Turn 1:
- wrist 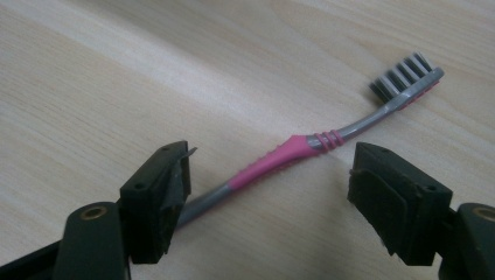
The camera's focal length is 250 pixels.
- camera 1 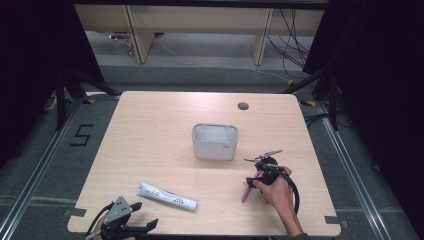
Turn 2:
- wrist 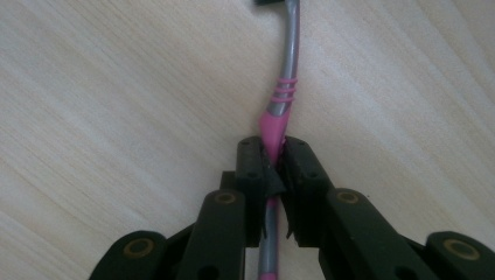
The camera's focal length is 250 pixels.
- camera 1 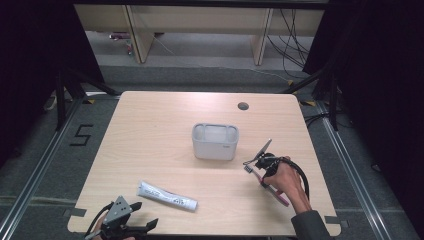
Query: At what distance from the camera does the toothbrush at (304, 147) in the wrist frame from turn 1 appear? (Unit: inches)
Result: The toothbrush at (304, 147) in the wrist frame from turn 1 is at a depth of 4.5 in.
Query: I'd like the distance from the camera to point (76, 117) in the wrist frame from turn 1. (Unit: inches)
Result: Point (76, 117) in the wrist frame from turn 1 is at a depth of 5.0 in.
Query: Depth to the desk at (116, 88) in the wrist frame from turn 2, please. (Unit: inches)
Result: The distance from the camera to the desk at (116, 88) in the wrist frame from turn 2 is 4.3 in.
